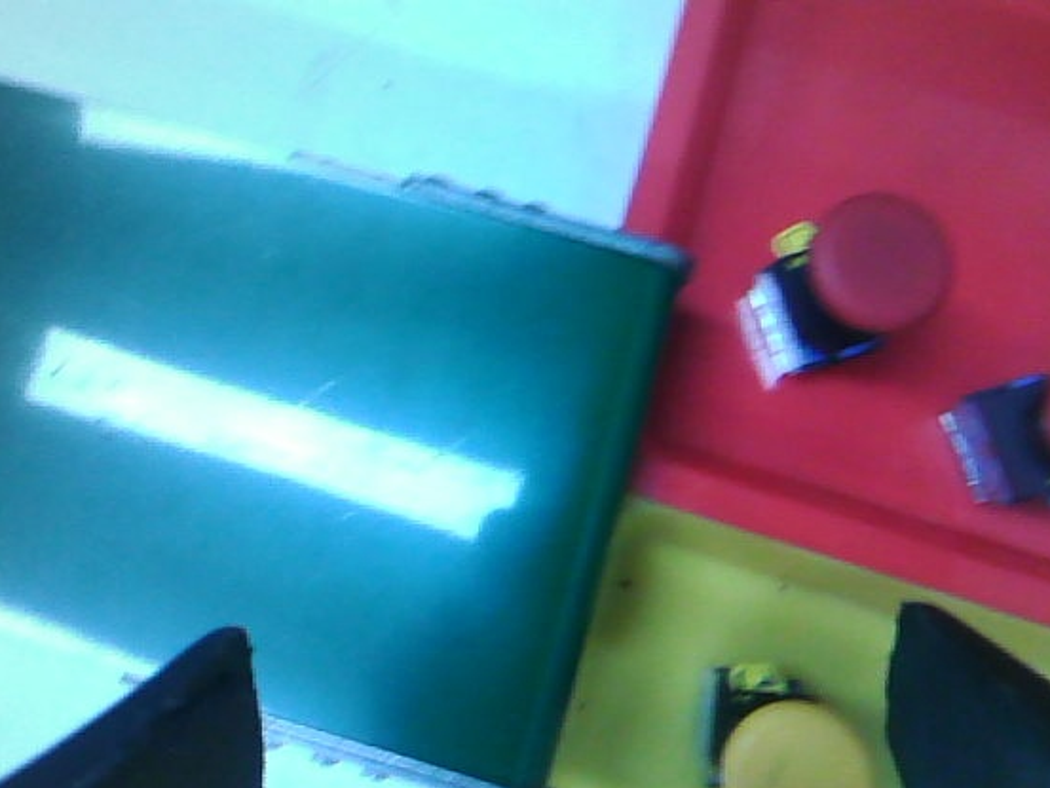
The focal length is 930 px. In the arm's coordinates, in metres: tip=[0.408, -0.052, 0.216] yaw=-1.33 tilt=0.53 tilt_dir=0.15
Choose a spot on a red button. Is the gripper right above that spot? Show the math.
Red button: pixel (881, 255)
Where the gripper would land: (560, 643)
Error right in the picture ≈ 0.086 m
Error up in the picture ≈ 0.098 m
Picture right, in the arm's axes = (cos(yaw), sin(yaw)) = (cos(-1.33), sin(-1.33)) = (0.238, -0.971)
Picture up, in the arm's axes = (-sin(yaw), cos(yaw)) = (0.971, 0.238)
Move = error right × picture right + error up × picture up = 0.086 × (0.238, -0.971) + 0.098 × (0.971, 0.238) = (0.116, -0.060) m
New position = tip + move = (0.408, -0.052) + (0.116, -0.060) = (0.524, -0.112) m
Distance to move = √(0.116² + (-0.060)²) = 0.131 m
Lined up (within 0.02 m)? 0.131 ≥ 0.02, so no
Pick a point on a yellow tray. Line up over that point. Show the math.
Yellow tray: pixel (699, 593)
Where the gripper would land: (560, 643)
Error right in the picture ≈ 0.048 m
Error up in the picture ≈ 0.013 m
Picture right, in the arm's axes = (cos(yaw), sin(yaw)) = (cos(-1.33), sin(-1.33)) = (0.238, -0.971)
Picture up, in the arm's axes = (-sin(yaw), cos(yaw)) = (0.971, 0.238)
Move = error right × picture right + error up × picture up = 0.048 × (0.238, -0.971) + 0.013 × (0.971, 0.238) = (0.024, -0.044) m
New position = tip + move = (0.408, -0.052) + (0.024, -0.044) = (0.432, -0.096) m
Distance to move = √(0.024² + (-0.044)²) = 0.050 m
Already lined up (within 0.02 m)? 0.050 ≥ 0.02, so no
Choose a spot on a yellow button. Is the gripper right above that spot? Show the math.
Yellow button: pixel (796, 764)
Where the gripper would land: (560, 643)
Error right in the picture ≈ 0.058 m
Error up in the picture ≈ -0.031 m
Picture right, in the arm's axes = (cos(yaw), sin(yaw)) = (cos(-1.33), sin(-1.33)) = (0.238, -0.971)
Picture up, in the arm's axes = (-sin(yaw), cos(yaw)) = (0.971, 0.238)
Move = error right × picture right + error up × picture up = 0.058 × (0.238, -0.971) + (-0.031) × (0.971, 0.238) = (-0.016, -0.064) m
New position = tip + move = (0.408, -0.052) + (-0.016, -0.064) = (0.392, -0.116) m
Distance to move = √((-0.016)² + (-0.064)²) = 0.066 m
Lined up (within 0.02 m)? 0.066 ≥ 0.02, so no
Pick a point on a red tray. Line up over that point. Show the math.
Red tray: pixel (1024, 114)
Where the gripper would land: (560, 643)
Error right in the picture ≈ 0.169 m
Error up in the picture ≈ 0.177 m
Picture right, in the arm's axes = (cos(yaw), sin(yaw)) = (cos(-1.33), sin(-1.33)) = (0.238, -0.971)
Picture up, in the arm's axes = (-sin(yaw), cos(yaw)) = (0.971, 0.238)
Move = error right × picture right + error up × picture up = 0.169 × (0.238, -0.971) + 0.177 × (0.971, 0.238) = (0.212, -0.122) m
New position = tip + move = (0.408, -0.052) + (0.212, -0.122) = (0.620, -0.174) m
Distance to move = √(0.212² + (-0.122)²) = 0.245 m
Already lined up (within 0.02 m)? 0.245 ≥ 0.02, so no
